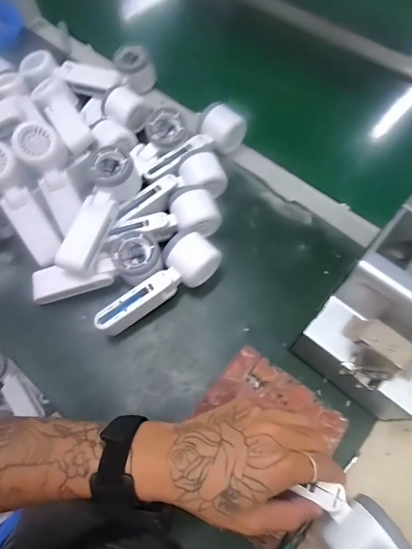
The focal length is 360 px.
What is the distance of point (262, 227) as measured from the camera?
0.503 meters

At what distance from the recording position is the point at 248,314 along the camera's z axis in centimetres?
45.4

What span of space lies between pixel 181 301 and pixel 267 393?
15.7 centimetres

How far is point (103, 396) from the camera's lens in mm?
416

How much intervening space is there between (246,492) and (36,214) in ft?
1.307

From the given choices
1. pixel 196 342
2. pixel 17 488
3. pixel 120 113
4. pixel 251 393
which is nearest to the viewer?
pixel 17 488

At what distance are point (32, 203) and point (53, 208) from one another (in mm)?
25

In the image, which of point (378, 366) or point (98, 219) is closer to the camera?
point (378, 366)

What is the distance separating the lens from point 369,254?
317 mm

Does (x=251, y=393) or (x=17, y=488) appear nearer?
(x=17, y=488)

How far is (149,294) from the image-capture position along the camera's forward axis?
42.1cm

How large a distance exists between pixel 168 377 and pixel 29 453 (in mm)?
165

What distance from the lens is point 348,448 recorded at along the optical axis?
14.93 inches

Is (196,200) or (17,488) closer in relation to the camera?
(17,488)

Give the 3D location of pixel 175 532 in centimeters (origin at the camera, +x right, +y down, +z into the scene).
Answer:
(-3.0, 25.0, 34.9)

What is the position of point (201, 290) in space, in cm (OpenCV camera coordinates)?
(-0.6, 2.1, 46.7)

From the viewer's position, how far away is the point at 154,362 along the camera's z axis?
42.0cm

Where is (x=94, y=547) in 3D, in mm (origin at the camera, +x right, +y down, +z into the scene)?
(-141, 345, 454)

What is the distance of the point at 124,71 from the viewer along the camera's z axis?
1.919 ft

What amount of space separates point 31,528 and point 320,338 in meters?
0.442

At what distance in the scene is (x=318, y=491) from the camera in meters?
0.302

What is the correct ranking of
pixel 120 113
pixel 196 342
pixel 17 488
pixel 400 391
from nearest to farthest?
1. pixel 17 488
2. pixel 400 391
3. pixel 196 342
4. pixel 120 113

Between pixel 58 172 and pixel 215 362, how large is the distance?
1.031ft
